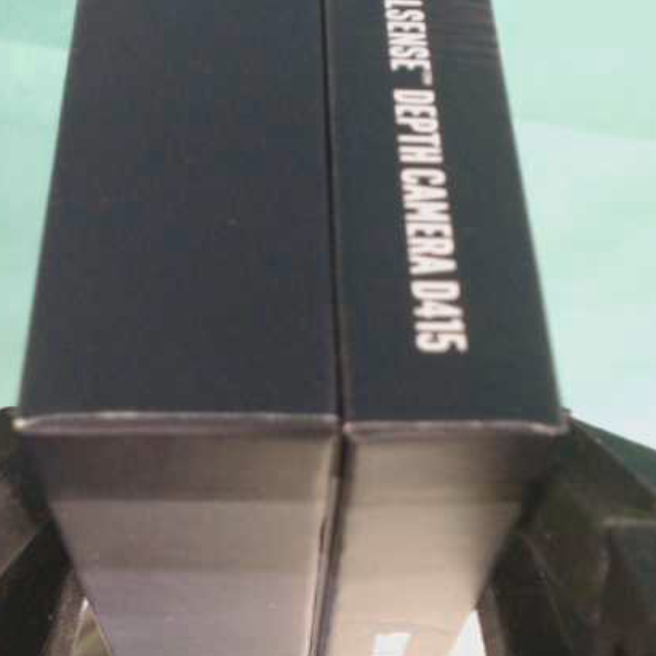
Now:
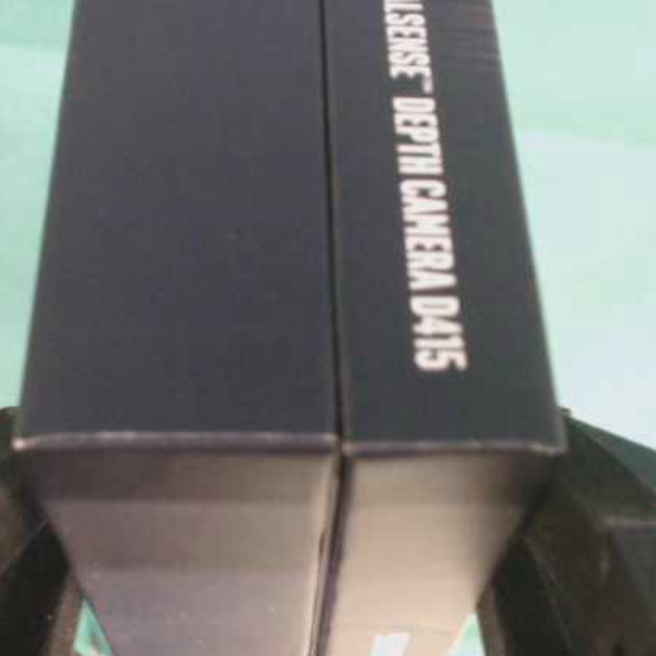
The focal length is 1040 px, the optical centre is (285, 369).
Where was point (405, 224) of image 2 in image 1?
moved
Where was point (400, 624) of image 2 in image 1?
moved
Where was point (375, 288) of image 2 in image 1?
moved
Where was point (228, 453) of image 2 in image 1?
moved
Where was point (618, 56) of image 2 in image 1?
[543, 67]
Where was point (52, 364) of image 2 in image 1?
moved
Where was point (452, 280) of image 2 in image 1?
moved
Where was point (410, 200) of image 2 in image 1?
moved
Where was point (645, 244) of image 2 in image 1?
[574, 213]
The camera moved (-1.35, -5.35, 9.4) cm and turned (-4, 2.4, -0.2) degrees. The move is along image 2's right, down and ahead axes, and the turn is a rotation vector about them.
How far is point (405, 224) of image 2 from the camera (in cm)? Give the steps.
Same point in image 1: it moved, so can't triangulate
Depth ≈ 10.0 cm
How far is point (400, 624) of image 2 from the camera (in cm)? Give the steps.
Same point in image 1: it moved, so can't triangulate
Depth ≈ 12.8 cm
